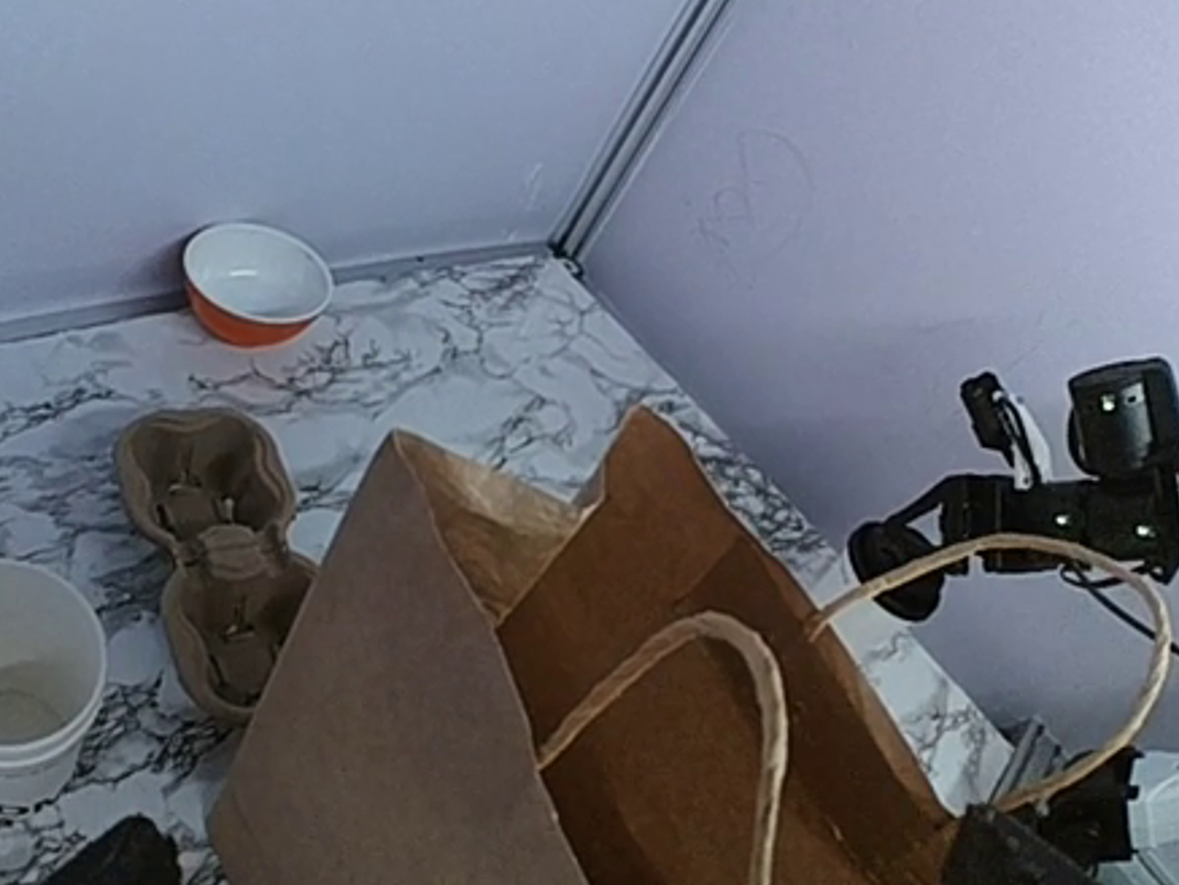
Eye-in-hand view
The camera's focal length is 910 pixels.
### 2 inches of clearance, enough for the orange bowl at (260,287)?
No.

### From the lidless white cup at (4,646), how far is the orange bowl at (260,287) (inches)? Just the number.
15

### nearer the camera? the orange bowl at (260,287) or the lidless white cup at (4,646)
lidless white cup

